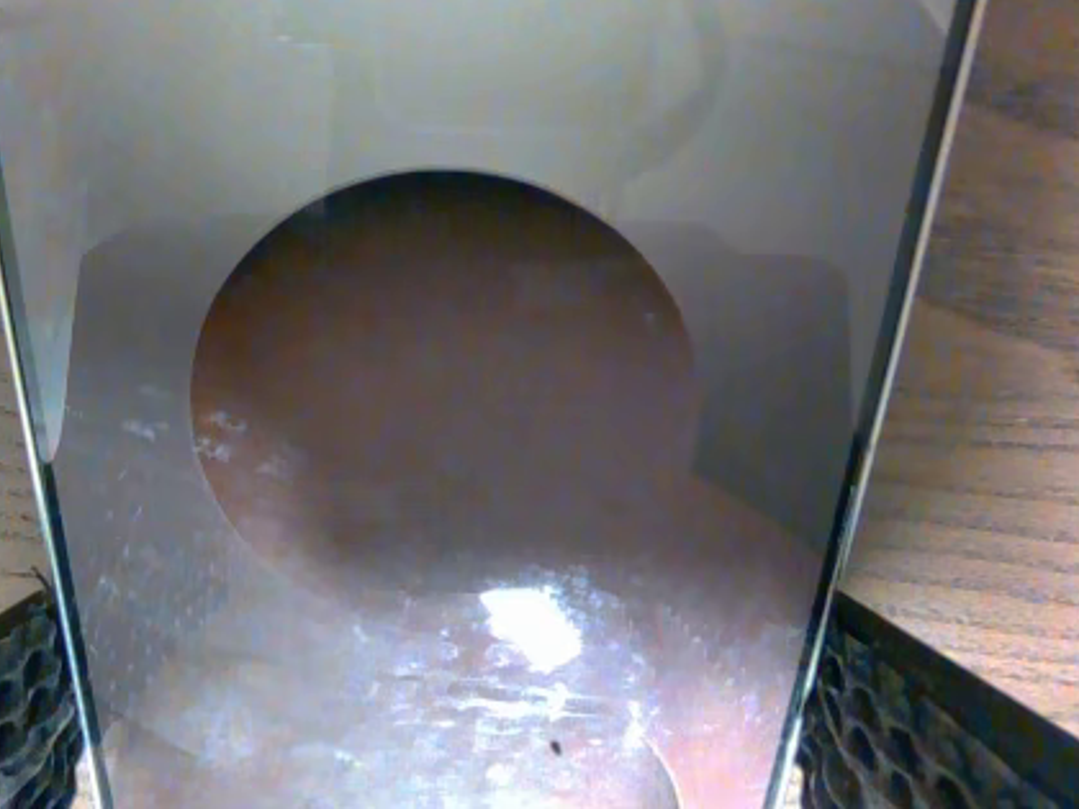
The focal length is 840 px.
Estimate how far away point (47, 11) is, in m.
0.067
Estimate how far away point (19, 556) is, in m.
0.091
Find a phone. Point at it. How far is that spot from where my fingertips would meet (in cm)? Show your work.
Where the fingertips would meet: at (413, 643), depth ≈ 9.5 cm
Phone: at (458, 155), depth ≈ 7.1 cm
Forward = object depth - fingertip depth = 7.1 - 9.5 = -2.4 cm
Right of the fingertips ≈ 0.4 cm
Down from the fingertips ≈ -5.0 cm
Straight-line distance = √(forward² + right² + down²) = √((-2.4)² + 0.4² + (-5.0)²) = 5.6 cm
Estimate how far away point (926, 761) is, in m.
0.076
